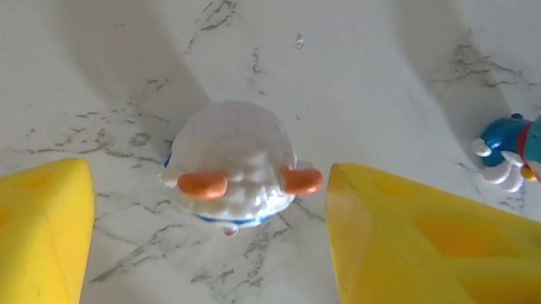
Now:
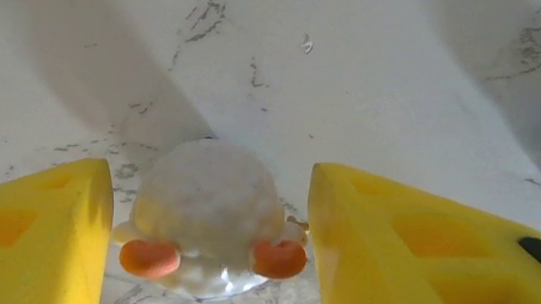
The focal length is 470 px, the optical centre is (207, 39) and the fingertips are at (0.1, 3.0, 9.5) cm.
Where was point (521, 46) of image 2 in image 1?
[455, 58]
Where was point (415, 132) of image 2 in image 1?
[378, 120]
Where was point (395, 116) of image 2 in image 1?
[364, 106]
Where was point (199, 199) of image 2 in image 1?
[239, 137]
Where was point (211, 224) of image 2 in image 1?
[252, 156]
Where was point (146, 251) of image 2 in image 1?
[201, 177]
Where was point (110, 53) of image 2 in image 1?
[135, 34]
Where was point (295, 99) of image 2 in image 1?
[287, 86]
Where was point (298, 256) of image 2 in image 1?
[316, 175]
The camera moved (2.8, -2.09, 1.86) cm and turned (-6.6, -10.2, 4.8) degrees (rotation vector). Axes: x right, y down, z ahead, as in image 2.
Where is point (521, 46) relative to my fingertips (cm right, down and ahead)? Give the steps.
In image 1: (455, 58)
Lens distortion: small
Without the rotation = (455, 58) rotated by (6.6, 10.2, -4.8) degrees = (574, -25)
Shift in y = -25 − 46 = -71 px
Pixels from centre = -25 − 39 = -64 px
Depth = (focal length × move down − pixels from centre × move ahead) / shift = (470 × (-2.09) − (-64) × 1.86) / (-71) = (-982.3 − (-119.04)) / (-71) = -863.26 / (-71) = 12.2 cm
Right of the camera = (x − centre x) × depth / focal length = (521 − 207) × 12.2 / 470 = 8.2 cm
Down from the camera = (y − centre y) × depth / focal length = (46 − 39) × 12.2 / 470 = 0.2 cm
From the fingertips = (right, down, depth) − fingertips = (8.2, 0.2, 12.2) − (0.1, 3.0, 9.5) = (8.1, -2.8, 2.7) cm
If I closed now, would that point be between the fingertips? no
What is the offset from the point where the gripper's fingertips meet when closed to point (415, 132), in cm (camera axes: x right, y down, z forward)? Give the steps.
In image 1: (378, 120)
Lens distortion: small
Without the rotation = (378, 120) rotated by (6.6, 10.2, -4.8) degrees = (482, 50)
Shift in y = 50 − 132 = -82 px
Pixels from centre = 50 − 39 = 11 px
Depth = (focal length × move down − pixels from centre × move ahead) / shift = (470 × (-2.09) − 11 × 1.86) / (-82) = (-982.3 − 20.46) / (-82) = -1002.76 / (-82) = 12.2 cm
Right of the camera = (x − centre x) × depth / focal length = (415 − 207) × 12.2 / 470 = 5.4 cm
Down from the camera = (y − centre y) × depth / focal length = (132 − 39) × 12.2 / 470 = 2.4 cm
From the fingertips = (right, down, depth) − fingertips = (5.4, 2.4, 12.2) − (0.1, 3.0, 9.5) = (5.3, -0.6, 2.7) cm
If I closed now, would that point be between the fingertips? no
